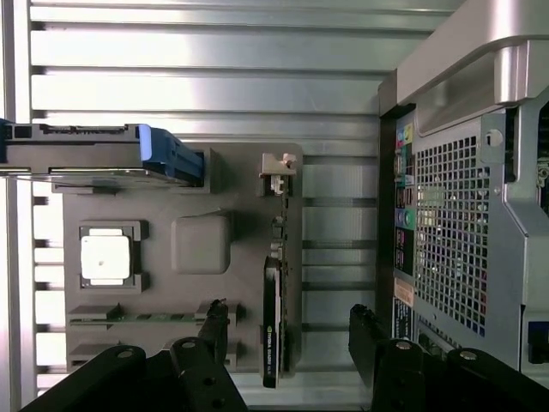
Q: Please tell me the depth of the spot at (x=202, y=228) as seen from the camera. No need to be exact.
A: 17 centimeters
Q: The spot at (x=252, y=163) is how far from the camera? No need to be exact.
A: 31 centimeters
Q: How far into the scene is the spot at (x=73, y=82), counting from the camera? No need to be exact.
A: 31 centimeters
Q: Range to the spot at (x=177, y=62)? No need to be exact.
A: 31 centimeters
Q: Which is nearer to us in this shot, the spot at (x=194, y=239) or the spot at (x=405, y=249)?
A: The spot at (x=194, y=239)
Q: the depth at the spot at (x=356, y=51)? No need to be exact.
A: 31 centimeters
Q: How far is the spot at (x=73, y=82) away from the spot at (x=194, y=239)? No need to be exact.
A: 24 centimeters
